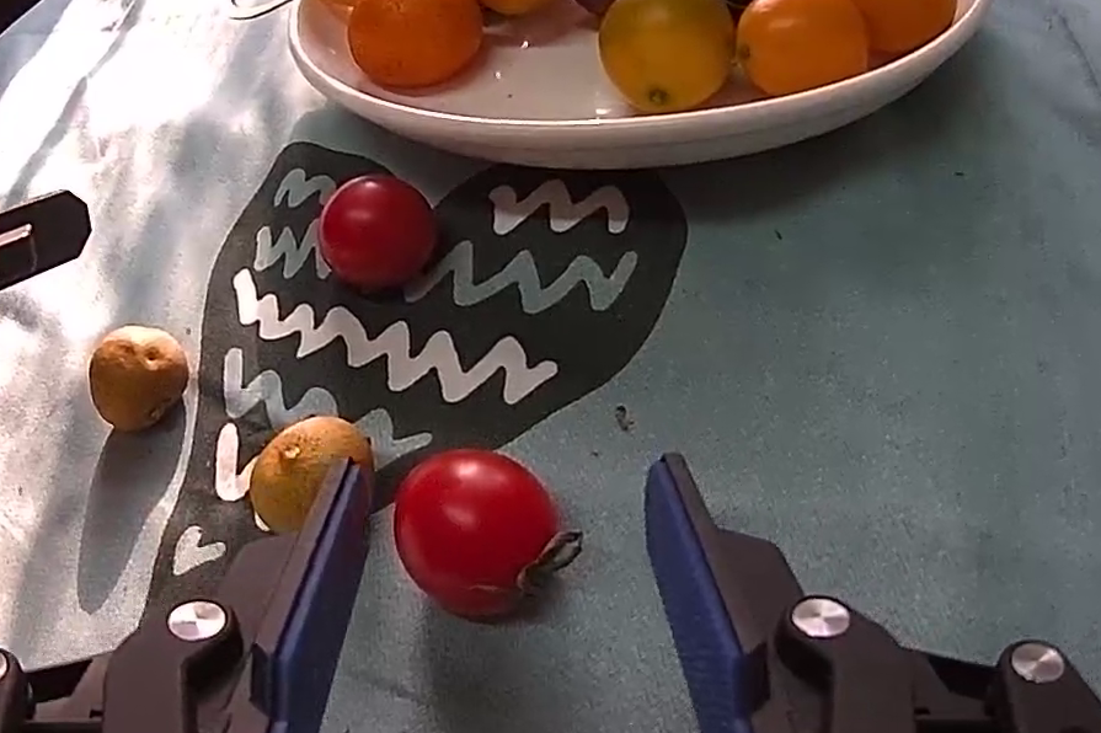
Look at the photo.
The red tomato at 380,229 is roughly 3.1 cm across.
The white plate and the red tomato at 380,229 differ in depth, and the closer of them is the red tomato.
